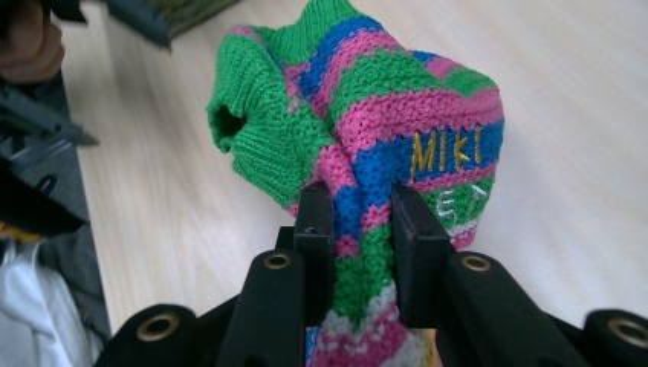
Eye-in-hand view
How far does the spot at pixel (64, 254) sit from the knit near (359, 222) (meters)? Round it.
0.39 m or so.
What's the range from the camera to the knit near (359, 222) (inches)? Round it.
Approximately 4 in.
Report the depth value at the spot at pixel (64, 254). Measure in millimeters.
Approximately 352 mm.
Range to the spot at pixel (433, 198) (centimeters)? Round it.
Roughly 11 cm.
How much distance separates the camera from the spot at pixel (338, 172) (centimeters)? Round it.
9 cm, roughly.
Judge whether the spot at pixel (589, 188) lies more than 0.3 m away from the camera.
Nope.
